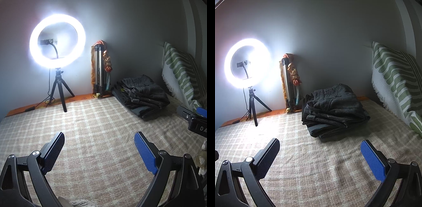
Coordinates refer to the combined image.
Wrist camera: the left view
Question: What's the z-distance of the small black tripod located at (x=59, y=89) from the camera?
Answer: 43.4 cm, roughly.

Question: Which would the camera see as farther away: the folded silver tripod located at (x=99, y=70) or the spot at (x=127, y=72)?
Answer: The spot at (x=127, y=72) is deeper.

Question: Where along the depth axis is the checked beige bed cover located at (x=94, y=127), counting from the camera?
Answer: Its depth is about 35.6 cm.

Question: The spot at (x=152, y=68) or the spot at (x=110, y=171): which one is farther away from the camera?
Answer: The spot at (x=152, y=68) is the farther one.

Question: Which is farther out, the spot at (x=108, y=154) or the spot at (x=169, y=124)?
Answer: The spot at (x=169, y=124) is farther.

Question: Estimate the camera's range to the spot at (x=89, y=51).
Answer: 47.3 cm or so.

